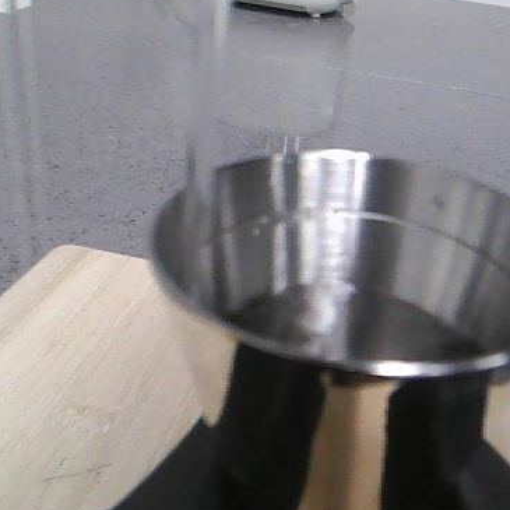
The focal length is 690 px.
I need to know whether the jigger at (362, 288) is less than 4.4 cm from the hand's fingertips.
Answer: Yes
